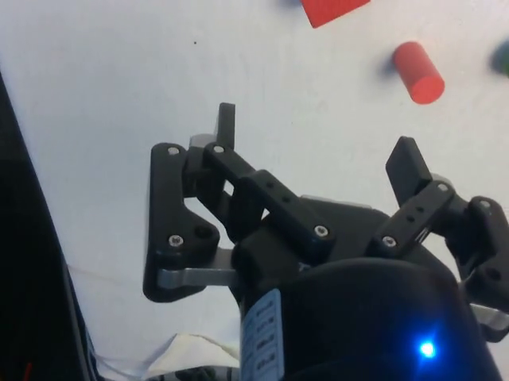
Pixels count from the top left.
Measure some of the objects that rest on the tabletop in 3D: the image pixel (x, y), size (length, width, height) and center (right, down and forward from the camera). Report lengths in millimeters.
red cylinder: [425, 85]; [31, 27, 62]; [145, -108, 437] mm

